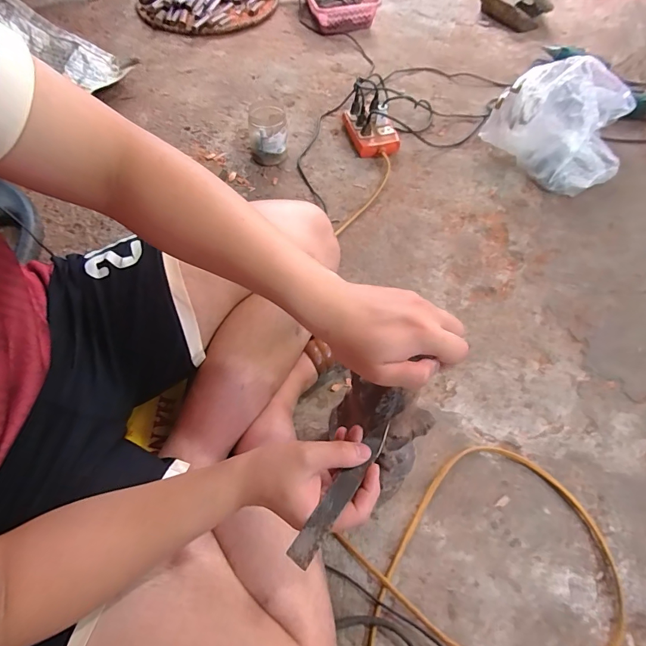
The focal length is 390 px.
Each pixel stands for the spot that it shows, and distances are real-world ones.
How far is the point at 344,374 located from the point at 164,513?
41.5cm

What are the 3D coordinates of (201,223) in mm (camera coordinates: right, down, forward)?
(-103, -83, 321)

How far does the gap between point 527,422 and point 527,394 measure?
2.01 inches

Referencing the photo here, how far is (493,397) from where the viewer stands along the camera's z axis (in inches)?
27.02

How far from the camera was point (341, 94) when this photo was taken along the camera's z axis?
114.0cm

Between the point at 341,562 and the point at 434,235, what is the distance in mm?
651

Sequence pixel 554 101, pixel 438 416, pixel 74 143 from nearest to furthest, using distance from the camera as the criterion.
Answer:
pixel 74 143
pixel 438 416
pixel 554 101

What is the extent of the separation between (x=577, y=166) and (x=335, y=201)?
544 millimetres

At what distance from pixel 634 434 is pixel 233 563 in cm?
63.3

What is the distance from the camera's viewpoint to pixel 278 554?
0.418 m

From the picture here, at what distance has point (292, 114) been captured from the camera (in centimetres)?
106.5

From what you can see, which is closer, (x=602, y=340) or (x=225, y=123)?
(x=602, y=340)

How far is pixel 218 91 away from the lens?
42.62 inches

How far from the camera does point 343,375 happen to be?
27.60 inches

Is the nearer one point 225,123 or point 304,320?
point 304,320

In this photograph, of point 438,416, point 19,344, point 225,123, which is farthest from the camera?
point 225,123

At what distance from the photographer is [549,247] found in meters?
0.852

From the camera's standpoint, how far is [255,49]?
1.219 metres

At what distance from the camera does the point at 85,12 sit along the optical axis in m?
1.227

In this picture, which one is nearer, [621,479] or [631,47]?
[621,479]

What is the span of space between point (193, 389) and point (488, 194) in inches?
31.34

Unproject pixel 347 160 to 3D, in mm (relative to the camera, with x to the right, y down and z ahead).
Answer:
(58, -409, 980)

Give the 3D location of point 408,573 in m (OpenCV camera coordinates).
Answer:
(0.116, 0.344, 0.547)
